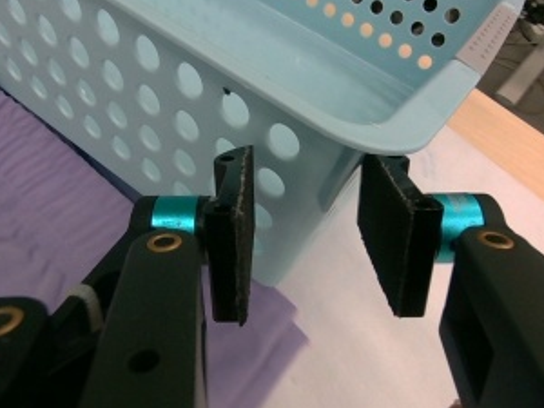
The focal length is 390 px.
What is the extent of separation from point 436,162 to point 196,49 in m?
0.18

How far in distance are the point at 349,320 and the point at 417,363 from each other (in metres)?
0.04

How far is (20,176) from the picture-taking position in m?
0.19

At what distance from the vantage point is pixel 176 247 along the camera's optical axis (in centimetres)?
7.4

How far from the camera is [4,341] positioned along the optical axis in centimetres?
5.5

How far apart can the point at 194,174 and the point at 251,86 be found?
62 mm

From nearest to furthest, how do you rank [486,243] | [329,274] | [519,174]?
[486,243], [329,274], [519,174]

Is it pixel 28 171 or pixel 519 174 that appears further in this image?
pixel 519 174

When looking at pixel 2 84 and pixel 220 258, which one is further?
pixel 2 84

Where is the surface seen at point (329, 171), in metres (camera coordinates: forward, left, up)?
(0.102, -0.015, 0.008)

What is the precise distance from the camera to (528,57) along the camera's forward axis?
51.81 inches

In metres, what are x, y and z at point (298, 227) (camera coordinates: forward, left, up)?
(0.128, -0.009, -0.008)

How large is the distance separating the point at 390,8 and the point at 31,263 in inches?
9.64

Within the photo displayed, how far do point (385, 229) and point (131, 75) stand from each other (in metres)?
0.10

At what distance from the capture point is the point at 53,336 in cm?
6.0

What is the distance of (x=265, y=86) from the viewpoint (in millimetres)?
95

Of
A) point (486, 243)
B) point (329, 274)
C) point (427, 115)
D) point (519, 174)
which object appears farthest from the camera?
point (519, 174)

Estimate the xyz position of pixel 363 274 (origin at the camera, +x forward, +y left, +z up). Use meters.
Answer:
(0.193, -0.045, -0.035)

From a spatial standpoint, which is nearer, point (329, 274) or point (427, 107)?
point (427, 107)

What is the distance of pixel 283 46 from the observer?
0.26 meters

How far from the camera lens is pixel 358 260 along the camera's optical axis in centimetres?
19.7

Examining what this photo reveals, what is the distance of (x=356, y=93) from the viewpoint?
0.822ft
